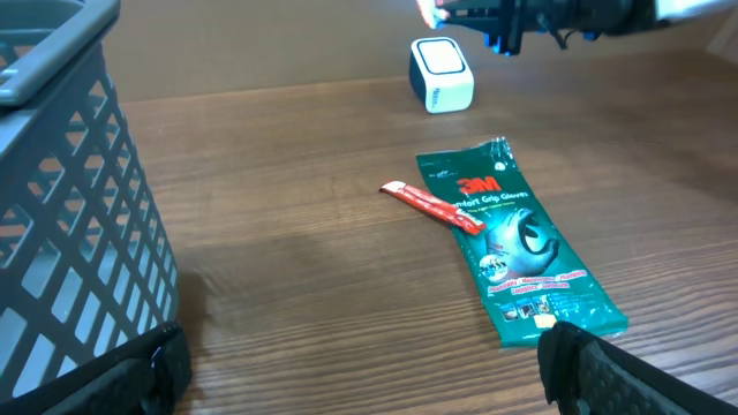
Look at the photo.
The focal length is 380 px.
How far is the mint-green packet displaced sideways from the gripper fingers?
right: 17.5 centimeters
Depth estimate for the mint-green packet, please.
38.8 centimeters
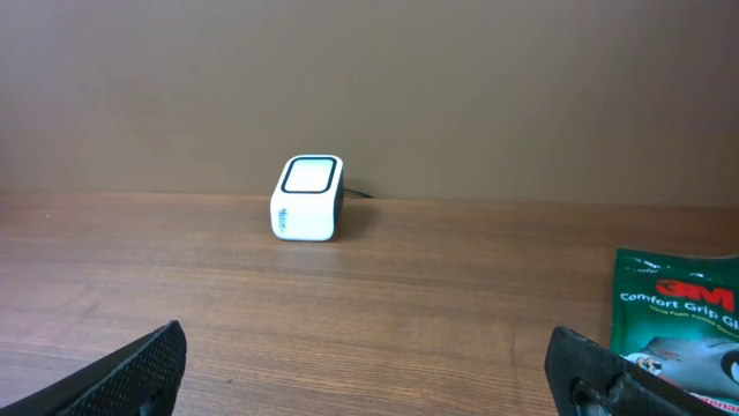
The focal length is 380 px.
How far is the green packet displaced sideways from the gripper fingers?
right: 27.8 centimeters
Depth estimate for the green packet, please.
33.4 centimeters
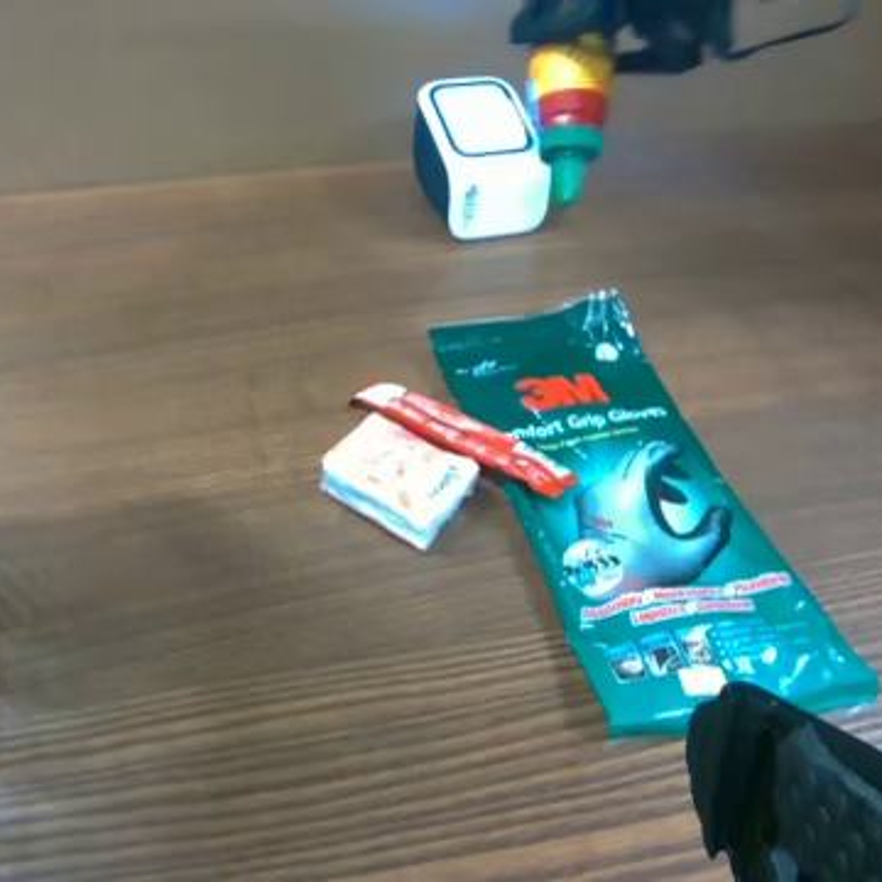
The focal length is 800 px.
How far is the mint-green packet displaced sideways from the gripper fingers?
right: 17.6 centimeters
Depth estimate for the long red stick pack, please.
48.6 centimeters
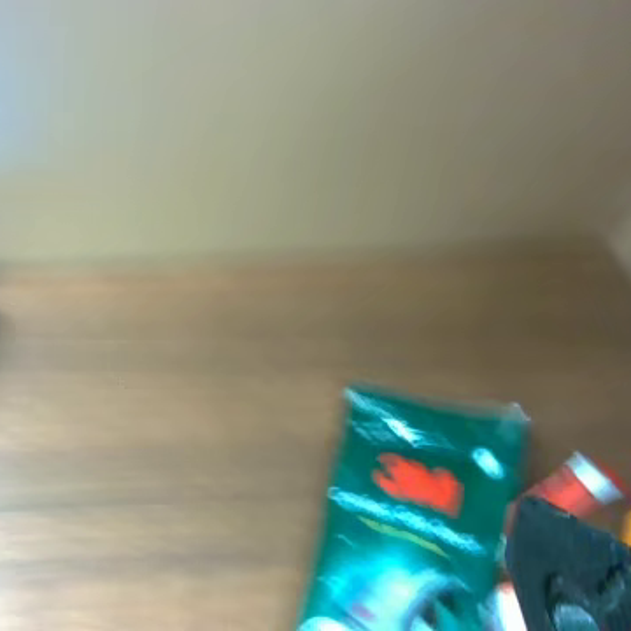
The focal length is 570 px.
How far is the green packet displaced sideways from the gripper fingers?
right: 15.4 centimeters
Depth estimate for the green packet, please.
45.8 centimeters
